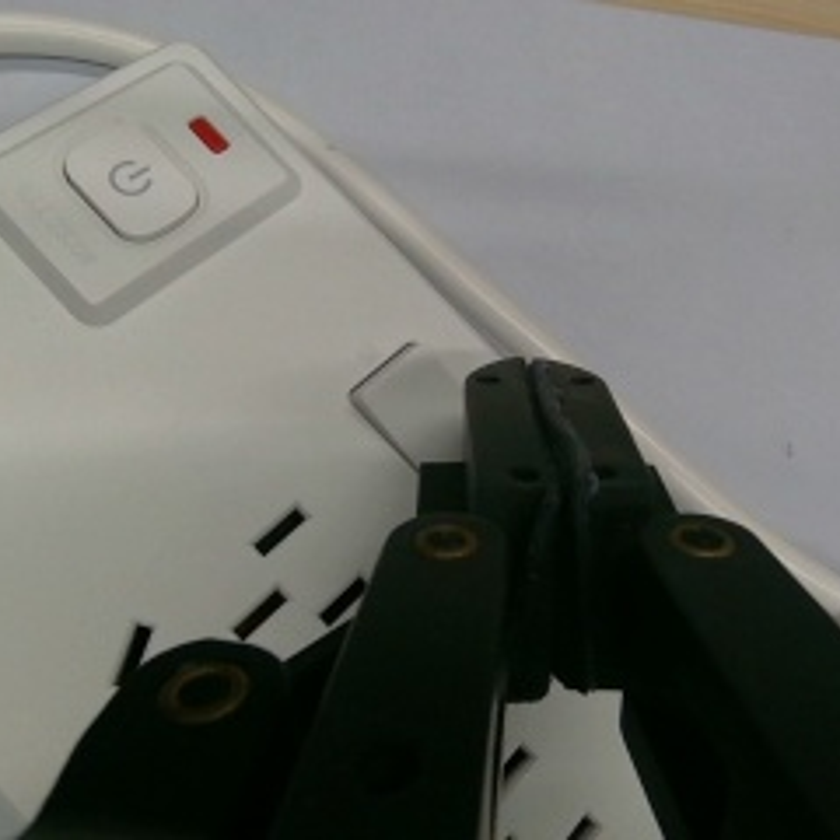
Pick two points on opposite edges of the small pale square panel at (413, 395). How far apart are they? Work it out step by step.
True span ≈ 1.6 cm
Opposite edges: (398, 453), (427, 348)
Apparent span = √((427 - 398)² + (453 - 348)²) = 109 px
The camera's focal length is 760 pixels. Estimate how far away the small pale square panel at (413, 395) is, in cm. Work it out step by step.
Distance from the camera = focal length · true span / apparent span = 760 · 1.6 / 109 = 11.2 cm
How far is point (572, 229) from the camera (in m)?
0.157
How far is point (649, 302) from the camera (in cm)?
15.7
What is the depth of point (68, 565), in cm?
9.4
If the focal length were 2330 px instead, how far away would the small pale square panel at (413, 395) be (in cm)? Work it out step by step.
Distance from the camera = focal length · true span / apparent span = 2330 · 1.6 / 109 = 34.2 cm
